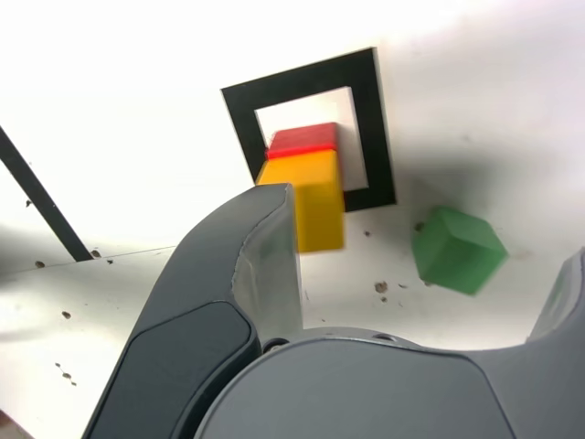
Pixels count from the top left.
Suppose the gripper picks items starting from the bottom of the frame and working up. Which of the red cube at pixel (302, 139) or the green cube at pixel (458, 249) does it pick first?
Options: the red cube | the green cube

the green cube

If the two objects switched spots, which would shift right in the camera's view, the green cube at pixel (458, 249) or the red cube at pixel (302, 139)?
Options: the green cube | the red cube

the red cube

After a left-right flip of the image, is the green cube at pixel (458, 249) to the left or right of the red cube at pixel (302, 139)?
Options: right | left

left

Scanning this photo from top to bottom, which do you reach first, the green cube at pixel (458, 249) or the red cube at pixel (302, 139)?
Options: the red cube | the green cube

the red cube

